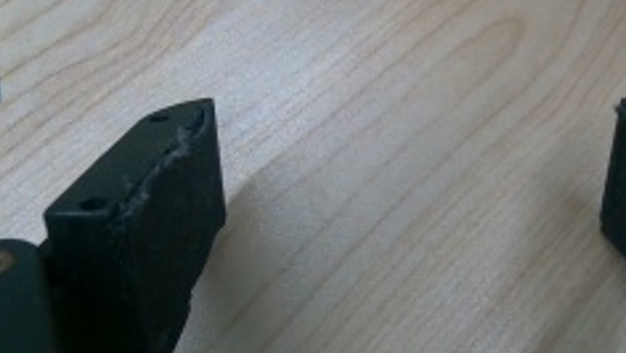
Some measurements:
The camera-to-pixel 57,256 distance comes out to 7 centimeters.
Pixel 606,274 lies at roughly 9 centimeters from the camera.
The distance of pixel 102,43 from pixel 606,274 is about 11 centimeters.
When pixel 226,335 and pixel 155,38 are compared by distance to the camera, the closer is pixel 226,335.
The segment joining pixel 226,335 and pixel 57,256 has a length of 4 centimeters.
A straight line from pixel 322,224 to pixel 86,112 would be 5 centimeters long.
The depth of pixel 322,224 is 10 centimeters.
